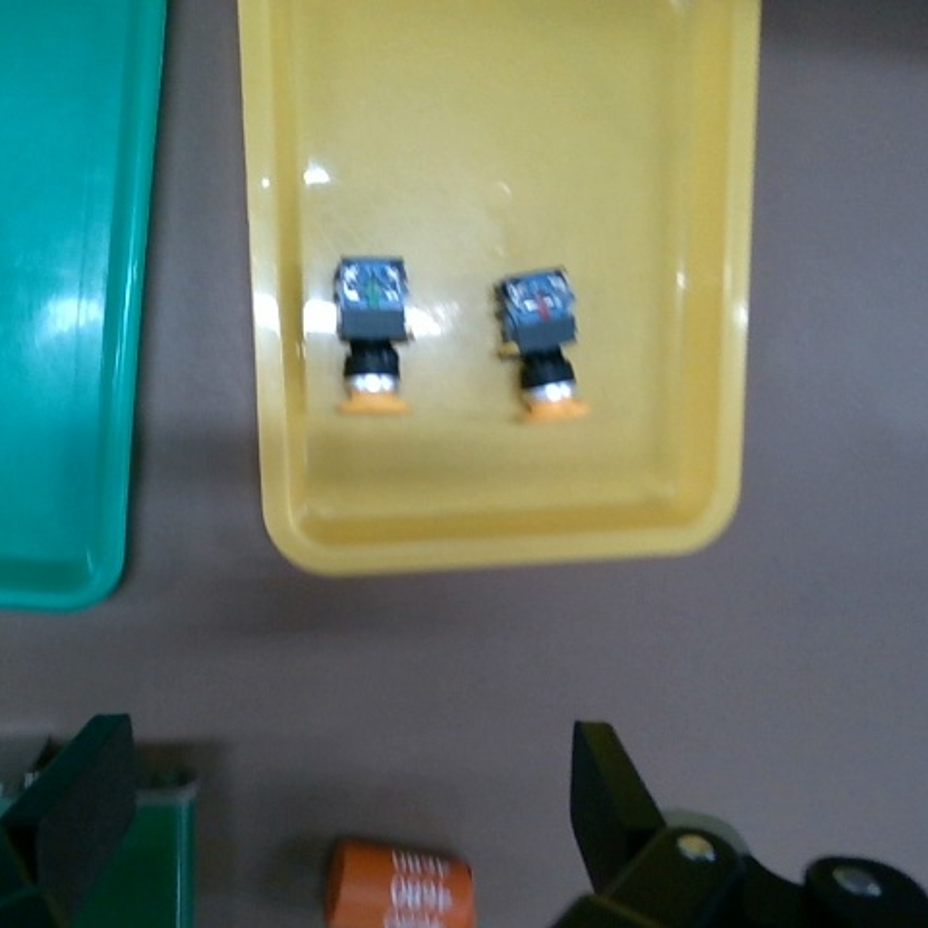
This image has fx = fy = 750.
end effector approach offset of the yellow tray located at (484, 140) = 10.4 in
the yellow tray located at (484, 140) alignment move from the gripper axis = right by 2.1 in, up by 8.2 in
